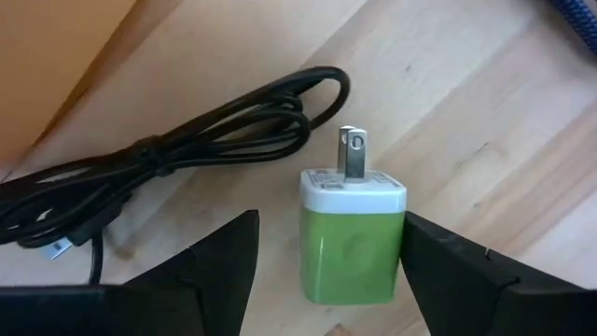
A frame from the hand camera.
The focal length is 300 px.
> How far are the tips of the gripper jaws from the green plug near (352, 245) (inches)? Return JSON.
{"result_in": 0.7}
